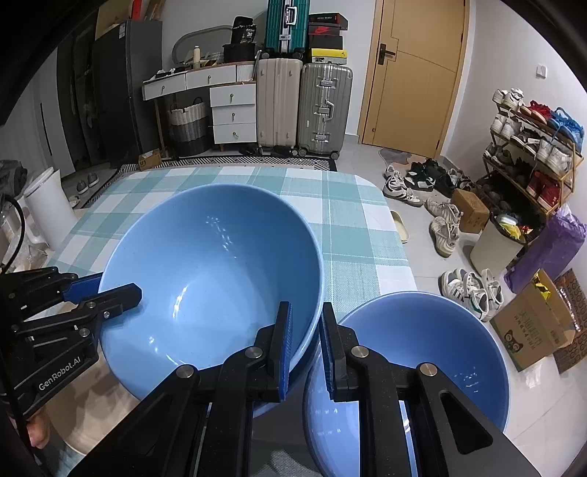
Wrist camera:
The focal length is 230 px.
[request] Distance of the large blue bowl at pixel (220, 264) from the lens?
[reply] Close to 21 cm.
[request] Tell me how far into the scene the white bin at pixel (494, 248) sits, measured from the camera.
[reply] It's about 86 cm away.
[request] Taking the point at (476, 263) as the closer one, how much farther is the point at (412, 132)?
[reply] It's 129 cm deeper.
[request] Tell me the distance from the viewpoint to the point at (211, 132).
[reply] It's roughly 185 cm from the lens.
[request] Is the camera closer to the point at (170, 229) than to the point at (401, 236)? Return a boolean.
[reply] True
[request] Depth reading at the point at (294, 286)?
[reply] The point at (294, 286) sits about 17 cm away.
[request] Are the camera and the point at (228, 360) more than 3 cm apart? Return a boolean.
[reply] True
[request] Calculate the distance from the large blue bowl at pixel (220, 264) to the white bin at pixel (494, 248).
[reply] It comes to 125 cm.
